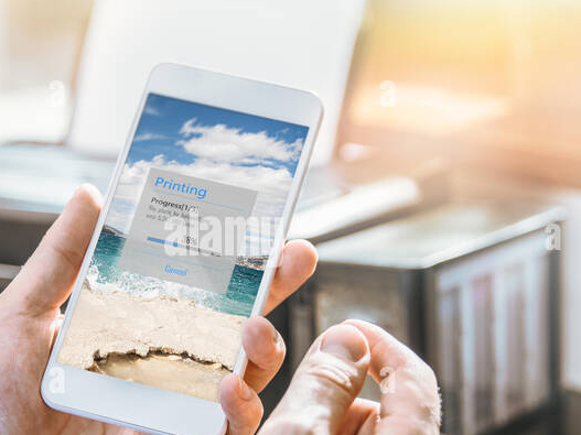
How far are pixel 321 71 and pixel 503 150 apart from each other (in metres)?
0.23

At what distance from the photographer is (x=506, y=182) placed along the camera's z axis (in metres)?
1.08

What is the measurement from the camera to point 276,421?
0.48 metres

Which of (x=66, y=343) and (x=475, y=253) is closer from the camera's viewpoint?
(x=66, y=343)

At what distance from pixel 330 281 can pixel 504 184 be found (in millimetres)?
340

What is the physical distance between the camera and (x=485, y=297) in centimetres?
85

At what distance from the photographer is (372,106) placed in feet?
4.30

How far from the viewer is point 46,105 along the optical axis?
1683 millimetres

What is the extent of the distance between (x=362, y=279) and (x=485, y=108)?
19.1 inches

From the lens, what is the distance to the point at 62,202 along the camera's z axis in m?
0.88

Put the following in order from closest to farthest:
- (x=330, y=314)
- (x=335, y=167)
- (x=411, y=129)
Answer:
(x=330, y=314)
(x=335, y=167)
(x=411, y=129)

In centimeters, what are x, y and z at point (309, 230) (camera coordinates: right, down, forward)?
(1, 1, 82)

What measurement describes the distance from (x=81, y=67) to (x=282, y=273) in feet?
1.76

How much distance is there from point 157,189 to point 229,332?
0.09 m

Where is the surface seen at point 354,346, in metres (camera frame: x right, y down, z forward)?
(0.03, 0.06, 0.53)

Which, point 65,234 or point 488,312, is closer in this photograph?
point 65,234

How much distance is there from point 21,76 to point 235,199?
1.12m

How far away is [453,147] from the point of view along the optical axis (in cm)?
113

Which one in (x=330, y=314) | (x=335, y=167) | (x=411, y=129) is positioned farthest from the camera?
(x=411, y=129)

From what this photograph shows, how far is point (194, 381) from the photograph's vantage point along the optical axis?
0.59m

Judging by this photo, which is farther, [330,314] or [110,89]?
[110,89]

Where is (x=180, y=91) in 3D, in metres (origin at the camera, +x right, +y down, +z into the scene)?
(-0.06, -0.07, 0.65)

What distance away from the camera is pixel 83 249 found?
2.07ft
